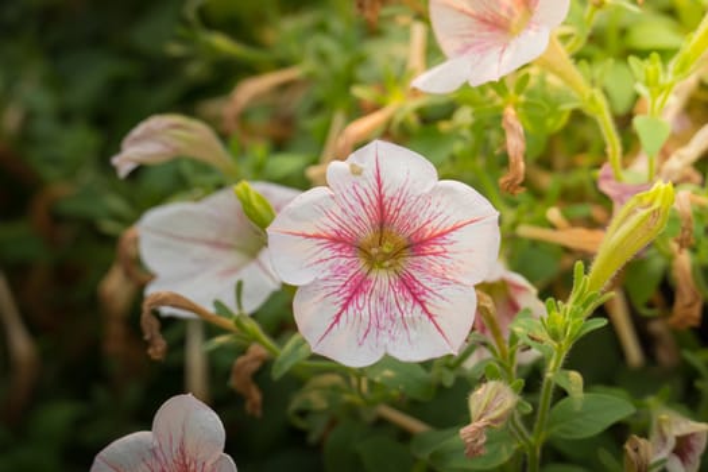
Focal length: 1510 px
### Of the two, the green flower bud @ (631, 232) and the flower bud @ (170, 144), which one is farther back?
The flower bud

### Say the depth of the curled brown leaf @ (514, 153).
432mm

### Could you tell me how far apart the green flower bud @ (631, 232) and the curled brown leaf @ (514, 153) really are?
44mm

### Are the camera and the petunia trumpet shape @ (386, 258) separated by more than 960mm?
No

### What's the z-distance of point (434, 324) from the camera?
407mm

